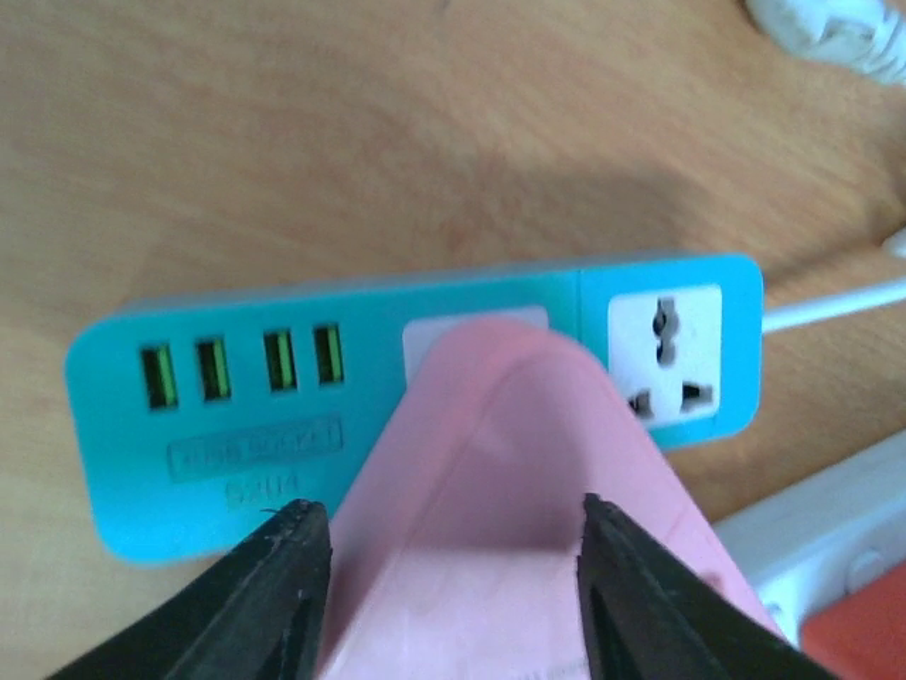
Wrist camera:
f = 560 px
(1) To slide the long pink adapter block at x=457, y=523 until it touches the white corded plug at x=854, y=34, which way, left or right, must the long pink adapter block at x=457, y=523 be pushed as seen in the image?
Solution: right
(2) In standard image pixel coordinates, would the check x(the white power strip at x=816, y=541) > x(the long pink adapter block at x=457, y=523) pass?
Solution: yes
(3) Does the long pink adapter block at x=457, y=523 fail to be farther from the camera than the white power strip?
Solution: yes
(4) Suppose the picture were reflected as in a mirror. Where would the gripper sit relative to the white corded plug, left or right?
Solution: right
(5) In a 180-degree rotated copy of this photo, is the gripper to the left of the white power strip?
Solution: no
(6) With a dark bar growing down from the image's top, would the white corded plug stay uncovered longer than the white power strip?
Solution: no
